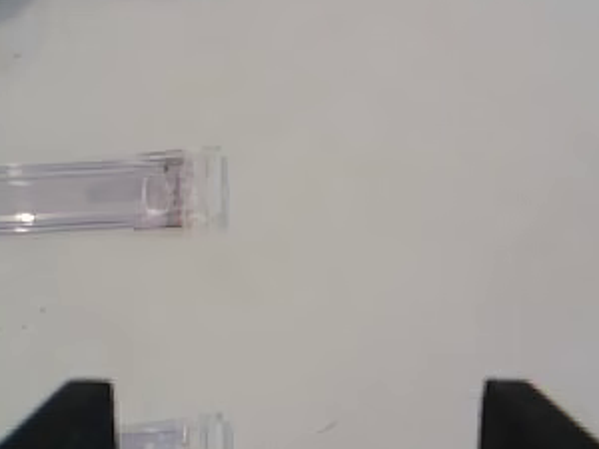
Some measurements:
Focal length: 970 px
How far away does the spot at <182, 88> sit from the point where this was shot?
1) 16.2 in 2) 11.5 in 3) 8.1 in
1)

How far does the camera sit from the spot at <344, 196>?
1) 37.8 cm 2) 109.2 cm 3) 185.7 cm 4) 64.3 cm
1)

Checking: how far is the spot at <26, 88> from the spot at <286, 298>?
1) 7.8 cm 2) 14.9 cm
2)

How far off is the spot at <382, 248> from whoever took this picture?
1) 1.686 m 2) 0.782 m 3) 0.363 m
3)

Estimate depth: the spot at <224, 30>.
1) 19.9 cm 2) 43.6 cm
2)

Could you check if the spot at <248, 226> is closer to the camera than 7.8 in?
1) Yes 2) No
2)

